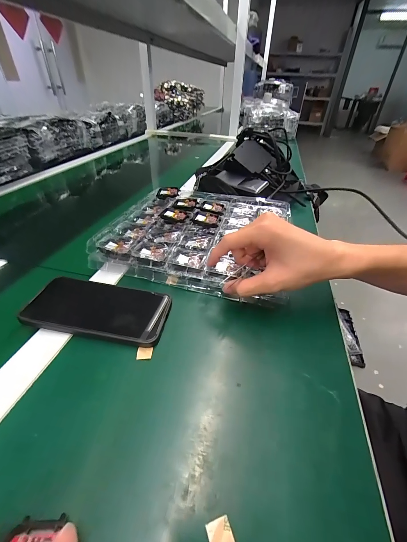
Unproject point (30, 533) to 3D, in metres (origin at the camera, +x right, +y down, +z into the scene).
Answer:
(-0.106, 0.160, 0.151)

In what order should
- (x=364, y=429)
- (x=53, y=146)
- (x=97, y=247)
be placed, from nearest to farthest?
(x=364, y=429)
(x=97, y=247)
(x=53, y=146)

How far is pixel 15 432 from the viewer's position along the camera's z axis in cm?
19.7

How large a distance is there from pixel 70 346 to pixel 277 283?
0.769ft

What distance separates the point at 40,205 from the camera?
0.737 m

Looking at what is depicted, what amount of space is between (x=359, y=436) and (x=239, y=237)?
213 mm

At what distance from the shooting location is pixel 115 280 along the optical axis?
0.359 meters

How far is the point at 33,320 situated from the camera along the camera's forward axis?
274mm

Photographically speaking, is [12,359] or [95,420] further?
[12,359]

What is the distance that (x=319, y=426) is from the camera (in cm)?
21.6

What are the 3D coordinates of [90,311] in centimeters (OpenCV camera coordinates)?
(-13.3, 4.8, 29.0)

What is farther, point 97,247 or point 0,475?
point 97,247

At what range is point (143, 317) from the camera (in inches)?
11.19

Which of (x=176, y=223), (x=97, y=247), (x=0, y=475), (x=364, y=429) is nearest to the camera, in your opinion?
(x=0, y=475)

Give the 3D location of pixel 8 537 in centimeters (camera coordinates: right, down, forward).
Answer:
(-11.7, 16.0, 14.9)

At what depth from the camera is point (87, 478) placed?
180 millimetres

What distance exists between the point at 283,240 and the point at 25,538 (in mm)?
298

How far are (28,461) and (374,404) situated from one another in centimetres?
47.9

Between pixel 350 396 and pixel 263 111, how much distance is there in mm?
1309

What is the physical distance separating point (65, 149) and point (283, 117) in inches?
38.18

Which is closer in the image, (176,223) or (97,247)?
(97,247)

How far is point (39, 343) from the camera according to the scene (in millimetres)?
267

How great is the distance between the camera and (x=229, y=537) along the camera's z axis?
0.158 m
